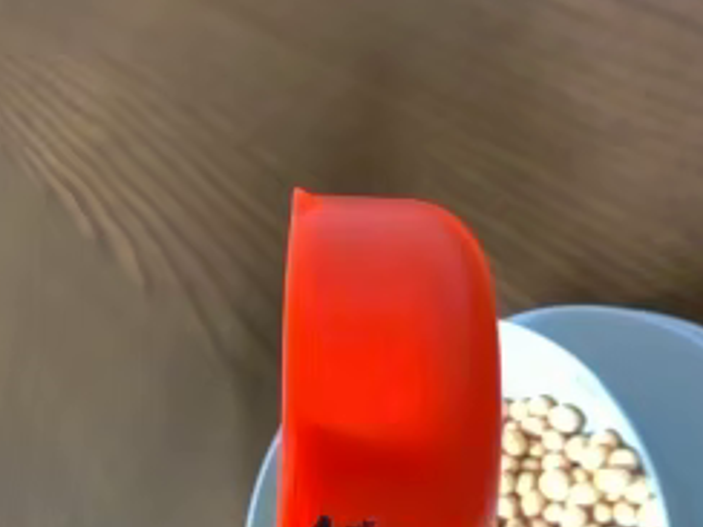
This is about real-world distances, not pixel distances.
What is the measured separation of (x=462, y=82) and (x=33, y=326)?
0.29m

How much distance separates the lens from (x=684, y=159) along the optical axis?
31.0 cm

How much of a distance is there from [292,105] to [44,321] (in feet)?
0.66

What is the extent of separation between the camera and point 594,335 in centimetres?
26.3

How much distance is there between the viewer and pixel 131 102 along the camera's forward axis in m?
0.54

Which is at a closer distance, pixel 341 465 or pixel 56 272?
pixel 341 465

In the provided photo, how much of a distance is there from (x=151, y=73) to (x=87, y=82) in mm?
67

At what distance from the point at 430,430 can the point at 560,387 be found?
125 mm

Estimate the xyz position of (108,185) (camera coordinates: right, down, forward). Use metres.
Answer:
(-0.139, -0.044, 0.524)

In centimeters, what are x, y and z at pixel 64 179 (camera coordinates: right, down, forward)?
(-17.5, -5.1, 55.8)

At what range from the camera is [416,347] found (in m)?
0.13

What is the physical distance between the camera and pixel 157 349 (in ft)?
1.47

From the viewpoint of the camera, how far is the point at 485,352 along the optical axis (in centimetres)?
13.3

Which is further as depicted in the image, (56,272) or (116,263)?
(56,272)

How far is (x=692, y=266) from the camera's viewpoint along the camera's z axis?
297 millimetres

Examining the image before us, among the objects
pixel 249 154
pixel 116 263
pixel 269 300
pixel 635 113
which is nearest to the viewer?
pixel 635 113

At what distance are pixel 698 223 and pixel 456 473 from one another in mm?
202

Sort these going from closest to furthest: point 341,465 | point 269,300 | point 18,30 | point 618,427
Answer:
point 341,465, point 618,427, point 269,300, point 18,30

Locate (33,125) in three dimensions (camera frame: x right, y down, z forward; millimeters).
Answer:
(-212, -92, 608)

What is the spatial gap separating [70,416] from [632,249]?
0.991 feet

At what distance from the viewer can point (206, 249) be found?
0.45 metres

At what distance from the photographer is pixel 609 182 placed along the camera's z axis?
324 mm

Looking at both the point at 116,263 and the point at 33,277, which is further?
the point at 33,277
